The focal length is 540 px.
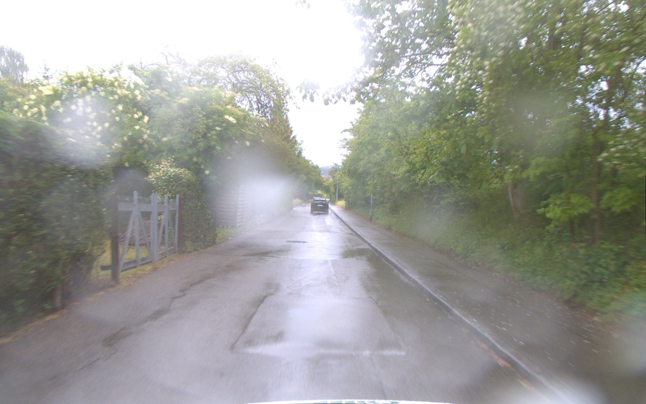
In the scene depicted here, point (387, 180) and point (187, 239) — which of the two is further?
point (387, 180)

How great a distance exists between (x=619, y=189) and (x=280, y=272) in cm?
650

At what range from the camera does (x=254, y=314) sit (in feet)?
23.5

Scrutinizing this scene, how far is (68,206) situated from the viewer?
6947 mm

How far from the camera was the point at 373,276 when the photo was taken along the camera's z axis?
11009 mm

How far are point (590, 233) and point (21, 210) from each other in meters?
7.26

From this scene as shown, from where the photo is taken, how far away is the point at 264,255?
1455 centimetres

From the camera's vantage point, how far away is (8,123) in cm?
560

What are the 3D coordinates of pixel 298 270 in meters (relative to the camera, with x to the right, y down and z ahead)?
(-0.65, 1.48, 11.78)

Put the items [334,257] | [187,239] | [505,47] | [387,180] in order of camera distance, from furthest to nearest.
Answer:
[387,180], [334,257], [187,239], [505,47]

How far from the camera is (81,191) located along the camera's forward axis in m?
7.33

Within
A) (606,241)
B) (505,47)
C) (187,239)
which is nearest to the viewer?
(505,47)

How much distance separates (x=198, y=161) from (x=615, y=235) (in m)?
10.6

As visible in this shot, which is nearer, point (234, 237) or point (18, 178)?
point (18, 178)

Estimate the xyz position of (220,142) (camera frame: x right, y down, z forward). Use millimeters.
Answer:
(-2991, -1501, 15145)

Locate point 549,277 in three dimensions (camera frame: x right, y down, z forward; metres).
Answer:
(3.44, 1.17, 8.44)

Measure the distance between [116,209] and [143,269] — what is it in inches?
83.8

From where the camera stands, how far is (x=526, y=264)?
9.59 meters

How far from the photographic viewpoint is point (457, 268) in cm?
1144

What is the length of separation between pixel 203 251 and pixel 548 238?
8.88 meters

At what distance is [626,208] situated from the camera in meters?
7.03

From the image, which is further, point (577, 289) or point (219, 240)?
point (219, 240)

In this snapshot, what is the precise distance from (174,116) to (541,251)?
1000 centimetres
